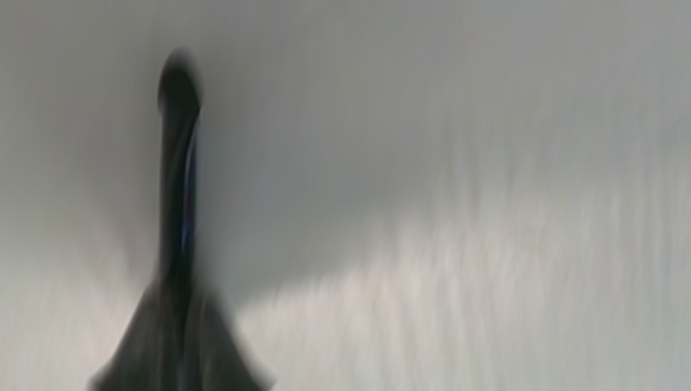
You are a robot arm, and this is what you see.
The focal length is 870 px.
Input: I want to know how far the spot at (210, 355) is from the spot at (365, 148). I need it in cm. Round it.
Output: 4 centimeters
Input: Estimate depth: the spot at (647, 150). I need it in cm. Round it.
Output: 14 centimeters
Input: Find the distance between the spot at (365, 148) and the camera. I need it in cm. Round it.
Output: 13 centimeters
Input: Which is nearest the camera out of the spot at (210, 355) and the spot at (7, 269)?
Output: The spot at (210, 355)
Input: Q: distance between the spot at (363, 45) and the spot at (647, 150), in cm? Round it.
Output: 4 centimeters
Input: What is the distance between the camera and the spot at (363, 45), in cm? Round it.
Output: 13 centimeters
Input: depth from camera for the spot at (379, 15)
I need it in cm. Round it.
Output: 12 centimeters
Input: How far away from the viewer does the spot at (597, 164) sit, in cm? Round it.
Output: 14 centimeters
